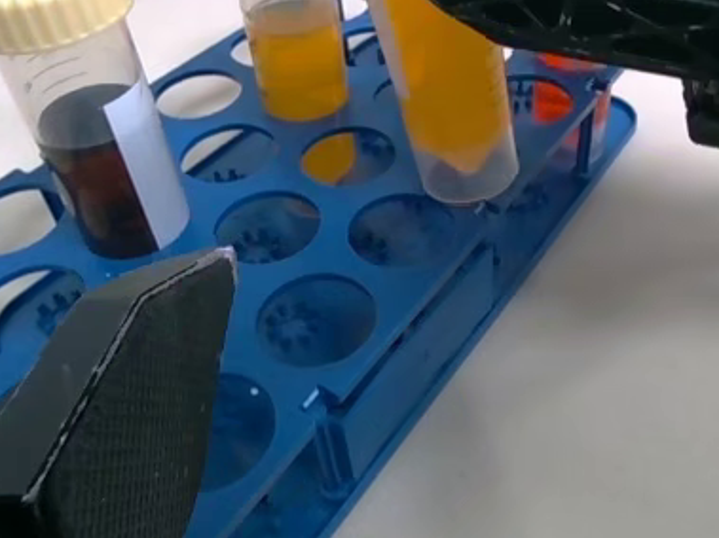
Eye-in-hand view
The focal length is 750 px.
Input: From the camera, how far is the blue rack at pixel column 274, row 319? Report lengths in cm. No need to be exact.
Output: The blue rack at pixel column 274, row 319 sits about 18 cm away.
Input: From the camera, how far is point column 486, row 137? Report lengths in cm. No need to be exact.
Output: Point column 486, row 137 sits about 19 cm away.
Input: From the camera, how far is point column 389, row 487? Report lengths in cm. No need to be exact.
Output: Point column 389, row 487 sits about 19 cm away.
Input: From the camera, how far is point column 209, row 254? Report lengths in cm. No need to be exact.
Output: Point column 209, row 254 sits about 10 cm away.
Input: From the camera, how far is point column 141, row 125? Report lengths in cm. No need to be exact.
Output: Point column 141, row 125 sits about 17 cm away.
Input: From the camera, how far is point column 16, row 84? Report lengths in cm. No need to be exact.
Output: Point column 16, row 84 sits about 15 cm away.
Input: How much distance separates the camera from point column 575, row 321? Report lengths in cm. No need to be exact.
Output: Roughly 22 cm.
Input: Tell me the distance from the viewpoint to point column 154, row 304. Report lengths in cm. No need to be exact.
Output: Maybe 8 cm.
